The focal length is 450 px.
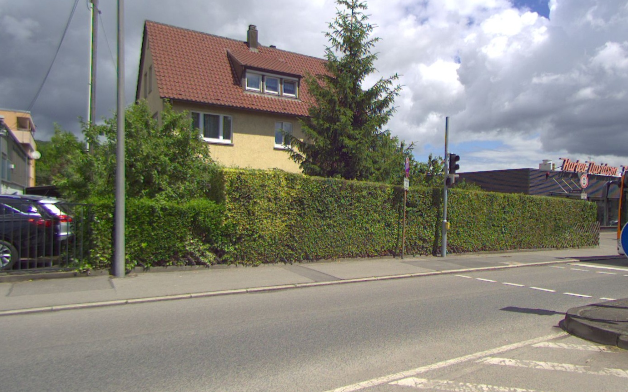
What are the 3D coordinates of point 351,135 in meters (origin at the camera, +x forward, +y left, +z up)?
(16.34, -1.41, 2.11)

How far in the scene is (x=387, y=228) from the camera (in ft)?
42.2

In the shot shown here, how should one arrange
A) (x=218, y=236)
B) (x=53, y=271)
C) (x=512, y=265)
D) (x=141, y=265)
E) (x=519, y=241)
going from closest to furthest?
(x=53, y=271) < (x=141, y=265) < (x=218, y=236) < (x=512, y=265) < (x=519, y=241)

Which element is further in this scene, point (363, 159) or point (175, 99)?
point (175, 99)

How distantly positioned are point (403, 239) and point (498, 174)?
21354mm

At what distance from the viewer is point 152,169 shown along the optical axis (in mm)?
10856

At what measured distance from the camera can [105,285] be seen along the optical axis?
8.07 metres

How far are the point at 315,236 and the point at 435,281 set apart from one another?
140 inches

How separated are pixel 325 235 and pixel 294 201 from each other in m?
1.30

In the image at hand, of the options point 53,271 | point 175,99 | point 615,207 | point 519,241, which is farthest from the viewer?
point 175,99

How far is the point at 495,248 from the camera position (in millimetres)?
15356

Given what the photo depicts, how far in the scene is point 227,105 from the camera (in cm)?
2375

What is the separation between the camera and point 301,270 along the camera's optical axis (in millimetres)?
10204

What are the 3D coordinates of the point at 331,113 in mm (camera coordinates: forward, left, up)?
(15932, -629, 2806)

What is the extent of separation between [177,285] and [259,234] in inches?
115

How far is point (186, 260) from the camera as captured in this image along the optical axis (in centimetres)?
1020

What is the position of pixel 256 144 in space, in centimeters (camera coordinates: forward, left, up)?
(2462, 309, 267)

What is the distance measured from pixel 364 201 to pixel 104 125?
6.66 meters

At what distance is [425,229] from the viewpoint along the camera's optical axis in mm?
13682

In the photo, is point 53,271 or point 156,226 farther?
point 156,226

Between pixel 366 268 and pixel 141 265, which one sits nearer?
pixel 141 265

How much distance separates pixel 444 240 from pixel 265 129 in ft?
44.7

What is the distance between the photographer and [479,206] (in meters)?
14.9
